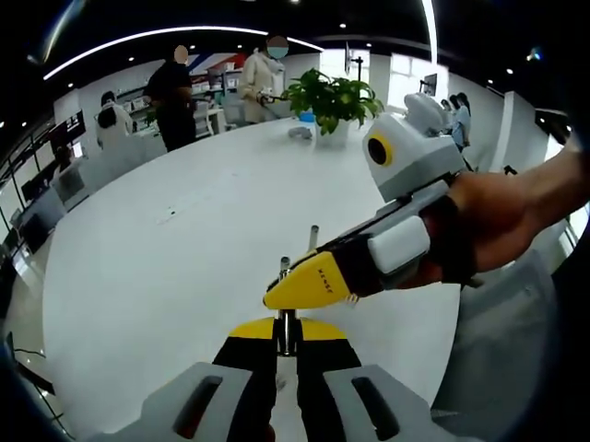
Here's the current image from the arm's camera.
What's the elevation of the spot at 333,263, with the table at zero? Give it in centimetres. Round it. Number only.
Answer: 15
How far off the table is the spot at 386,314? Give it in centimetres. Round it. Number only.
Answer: 0
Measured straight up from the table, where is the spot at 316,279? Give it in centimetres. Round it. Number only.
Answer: 14
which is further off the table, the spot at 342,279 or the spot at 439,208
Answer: spot at 439,208
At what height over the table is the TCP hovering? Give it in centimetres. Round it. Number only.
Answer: 11
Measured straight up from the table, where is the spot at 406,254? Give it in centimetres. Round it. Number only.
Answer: 16
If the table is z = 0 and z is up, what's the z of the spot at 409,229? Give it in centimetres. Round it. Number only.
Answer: 17
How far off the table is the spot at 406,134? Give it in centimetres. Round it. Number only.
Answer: 21
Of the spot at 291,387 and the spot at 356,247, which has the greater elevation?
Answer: spot at 356,247
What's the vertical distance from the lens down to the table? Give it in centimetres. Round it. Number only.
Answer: 23
